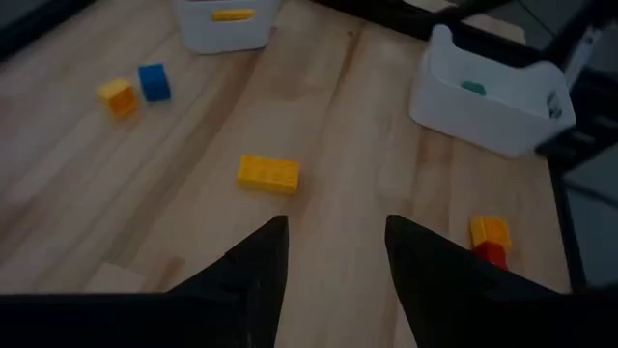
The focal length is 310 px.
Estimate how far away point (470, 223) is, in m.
0.38
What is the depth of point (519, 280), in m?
0.06
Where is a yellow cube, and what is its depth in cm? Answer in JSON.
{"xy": [268, 174], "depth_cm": 33.6}
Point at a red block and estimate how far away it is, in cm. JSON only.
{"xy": [490, 250], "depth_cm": 32.2}
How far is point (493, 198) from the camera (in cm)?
40.1
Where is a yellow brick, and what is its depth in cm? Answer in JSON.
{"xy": [488, 227], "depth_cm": 34.6}
